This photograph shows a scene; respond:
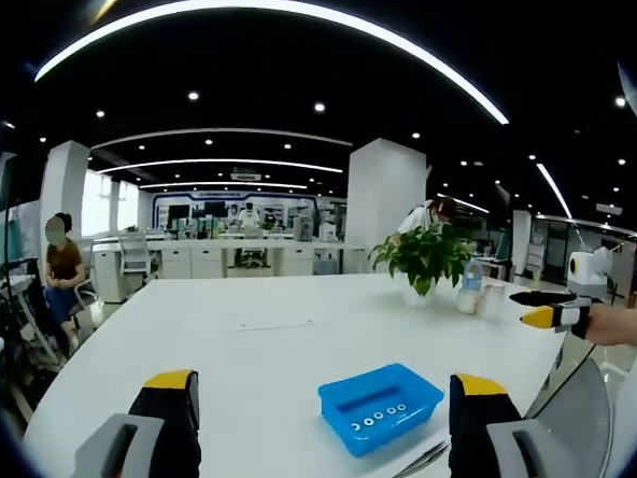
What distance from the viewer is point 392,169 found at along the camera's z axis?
3184mm

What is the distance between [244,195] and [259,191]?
1.323ft

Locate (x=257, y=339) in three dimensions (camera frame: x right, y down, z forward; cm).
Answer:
(-15.5, 24.9, 51.4)

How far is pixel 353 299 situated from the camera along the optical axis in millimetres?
869

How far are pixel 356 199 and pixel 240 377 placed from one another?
3561 mm

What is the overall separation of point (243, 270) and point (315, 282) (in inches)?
149.77

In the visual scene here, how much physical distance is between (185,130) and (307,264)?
118.08 inches

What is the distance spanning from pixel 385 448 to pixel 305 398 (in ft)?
0.540

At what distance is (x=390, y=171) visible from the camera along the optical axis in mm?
3180

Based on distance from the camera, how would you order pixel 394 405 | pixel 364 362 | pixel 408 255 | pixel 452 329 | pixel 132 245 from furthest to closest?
pixel 132 245 > pixel 408 255 > pixel 452 329 > pixel 364 362 > pixel 394 405

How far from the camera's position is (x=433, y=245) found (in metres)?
0.725

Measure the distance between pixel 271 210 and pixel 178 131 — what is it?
10.366 feet

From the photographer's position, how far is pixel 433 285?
2.450ft

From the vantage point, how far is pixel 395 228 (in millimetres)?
3237

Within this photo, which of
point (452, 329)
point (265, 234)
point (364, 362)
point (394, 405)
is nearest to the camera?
point (394, 405)

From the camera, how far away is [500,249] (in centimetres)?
155.9

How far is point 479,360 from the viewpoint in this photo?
0.394m

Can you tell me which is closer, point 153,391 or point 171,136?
point 153,391

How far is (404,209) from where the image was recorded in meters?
3.269

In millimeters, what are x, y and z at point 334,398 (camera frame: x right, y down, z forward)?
(22, 247, 288)

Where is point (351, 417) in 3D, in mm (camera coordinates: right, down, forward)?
(49, 273, 268)

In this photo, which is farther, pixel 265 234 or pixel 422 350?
pixel 265 234

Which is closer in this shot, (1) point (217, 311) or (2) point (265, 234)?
(1) point (217, 311)
